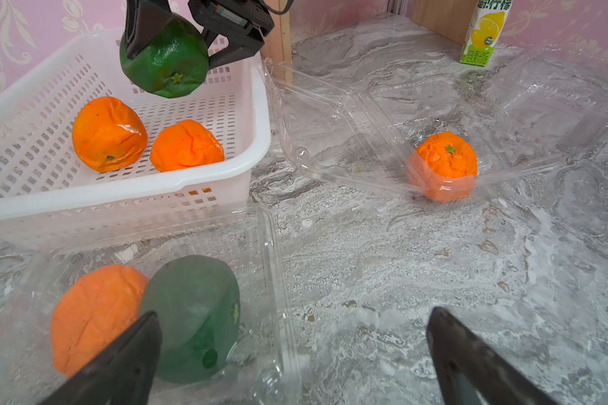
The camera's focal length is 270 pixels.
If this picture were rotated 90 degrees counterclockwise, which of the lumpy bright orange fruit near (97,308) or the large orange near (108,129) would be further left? The large orange.
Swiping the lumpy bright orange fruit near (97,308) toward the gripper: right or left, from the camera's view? Right.
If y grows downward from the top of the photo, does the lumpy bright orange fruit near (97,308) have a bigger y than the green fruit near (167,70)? Yes.
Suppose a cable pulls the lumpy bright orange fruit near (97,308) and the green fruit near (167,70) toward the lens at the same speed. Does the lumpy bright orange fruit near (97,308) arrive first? Yes.
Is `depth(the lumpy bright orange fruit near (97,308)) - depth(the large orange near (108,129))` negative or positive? Negative.
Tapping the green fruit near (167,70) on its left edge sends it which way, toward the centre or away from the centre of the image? Toward the centre.
